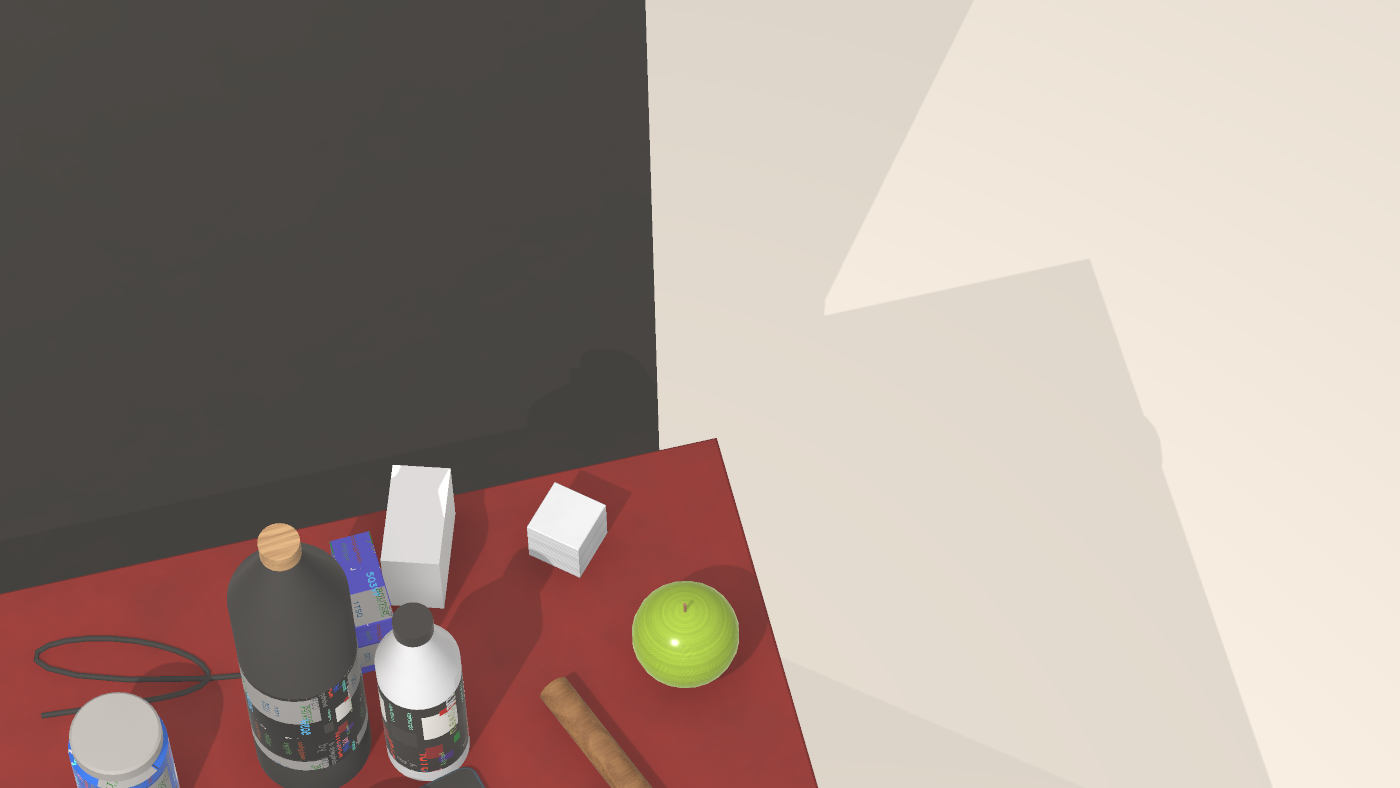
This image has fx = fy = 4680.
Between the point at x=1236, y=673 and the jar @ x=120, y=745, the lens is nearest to the jar @ x=120, y=745.
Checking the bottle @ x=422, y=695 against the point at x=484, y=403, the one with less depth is the bottle @ x=422, y=695.
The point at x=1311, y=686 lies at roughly 446 centimetres from the camera.
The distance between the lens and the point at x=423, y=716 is 344 centimetres.
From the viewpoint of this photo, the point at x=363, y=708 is 349 centimetres away.
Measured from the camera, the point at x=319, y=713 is 342 centimetres away.
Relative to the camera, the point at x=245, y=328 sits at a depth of 388 centimetres.
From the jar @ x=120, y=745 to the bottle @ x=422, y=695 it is 22 centimetres.
